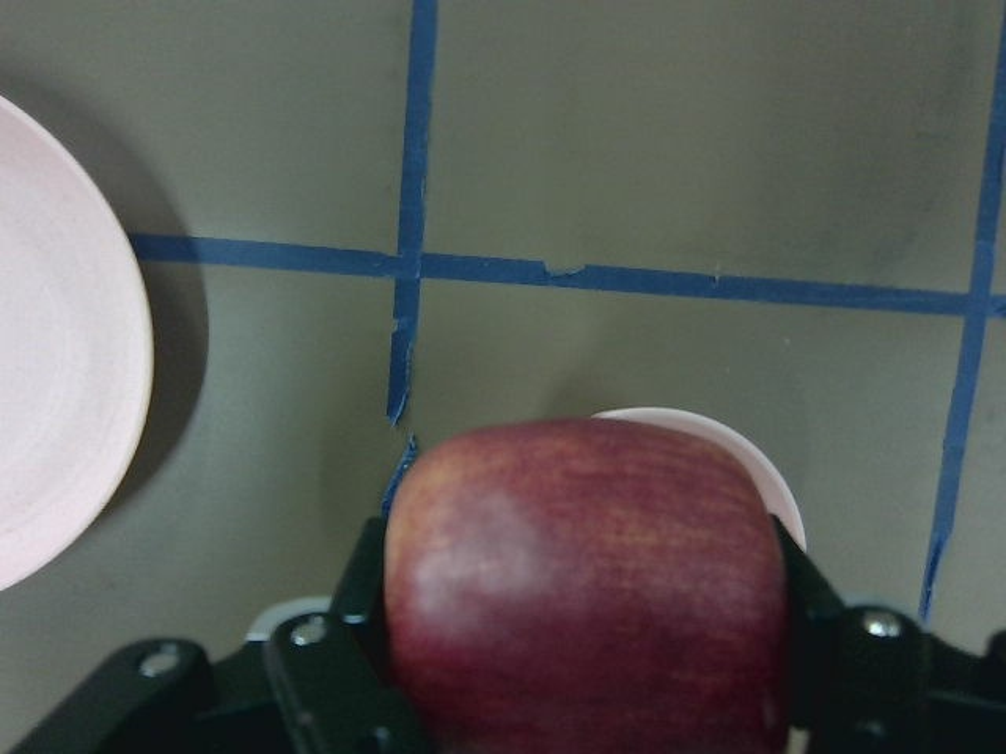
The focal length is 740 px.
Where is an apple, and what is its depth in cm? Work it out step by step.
Location: (585, 580)
Endpoints: (385, 585), (783, 585)
Size in the image = 783 − 385 = 398 px
Physical size ≈ 6.5 cm
Distance = focal length × physical size / size in the image = 740 × 6.5 / 398 = 12.1 cm
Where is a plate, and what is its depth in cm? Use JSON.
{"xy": [74, 310], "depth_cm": 27.0}
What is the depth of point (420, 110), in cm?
28.1
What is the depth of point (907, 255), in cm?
30.8
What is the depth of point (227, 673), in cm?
10.5
